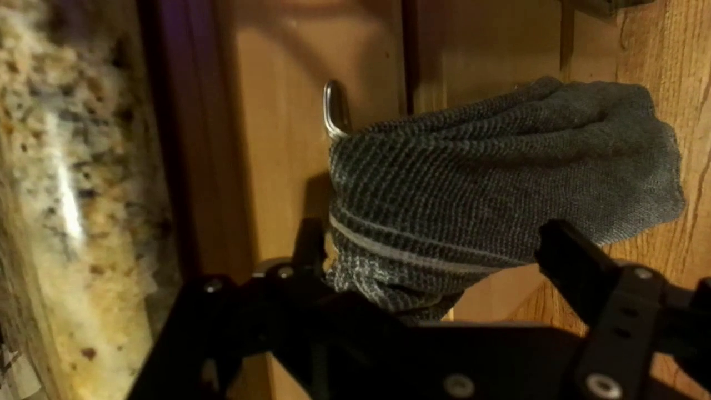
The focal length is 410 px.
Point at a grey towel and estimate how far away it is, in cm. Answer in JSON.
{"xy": [455, 176], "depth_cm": 19.2}
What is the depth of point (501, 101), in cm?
25.5
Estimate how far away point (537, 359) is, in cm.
8.6
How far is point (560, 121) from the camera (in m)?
0.26
